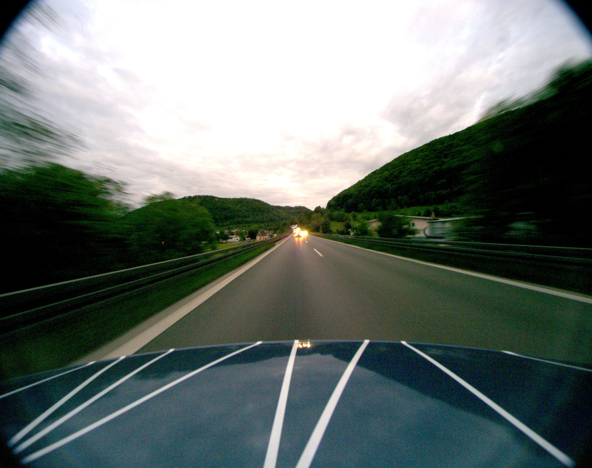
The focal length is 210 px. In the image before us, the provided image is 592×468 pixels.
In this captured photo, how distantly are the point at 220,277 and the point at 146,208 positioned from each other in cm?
1784

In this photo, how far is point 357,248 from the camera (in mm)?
20011

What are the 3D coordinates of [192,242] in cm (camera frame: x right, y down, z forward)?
(-1002, 62, 1988)

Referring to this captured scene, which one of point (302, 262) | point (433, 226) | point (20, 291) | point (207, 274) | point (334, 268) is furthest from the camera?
point (433, 226)

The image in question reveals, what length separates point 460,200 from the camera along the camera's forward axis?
44.8ft

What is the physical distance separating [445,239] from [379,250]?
24069 millimetres

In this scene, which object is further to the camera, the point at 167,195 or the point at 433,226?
the point at 433,226

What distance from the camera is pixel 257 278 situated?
25.9 ft

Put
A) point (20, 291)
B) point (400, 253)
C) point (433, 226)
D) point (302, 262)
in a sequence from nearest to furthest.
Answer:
point (302, 262)
point (400, 253)
point (20, 291)
point (433, 226)

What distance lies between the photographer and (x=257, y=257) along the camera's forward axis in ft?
48.9

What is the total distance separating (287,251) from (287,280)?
11.6 metres

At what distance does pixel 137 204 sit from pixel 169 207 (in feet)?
10.2

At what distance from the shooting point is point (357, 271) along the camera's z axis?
348 inches

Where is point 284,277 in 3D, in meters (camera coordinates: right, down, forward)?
(-0.47, 1.57, 7.85)

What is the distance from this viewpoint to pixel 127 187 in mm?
19769

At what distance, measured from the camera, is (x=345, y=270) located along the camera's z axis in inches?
357

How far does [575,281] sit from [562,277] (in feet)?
0.88

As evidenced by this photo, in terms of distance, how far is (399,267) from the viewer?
375 inches

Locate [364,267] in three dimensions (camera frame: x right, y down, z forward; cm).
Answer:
(319, 146, 985)

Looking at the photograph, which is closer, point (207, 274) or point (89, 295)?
point (89, 295)

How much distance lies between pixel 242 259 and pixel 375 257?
8.05 meters

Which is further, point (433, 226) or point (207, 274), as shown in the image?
point (433, 226)

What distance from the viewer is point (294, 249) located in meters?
20.4
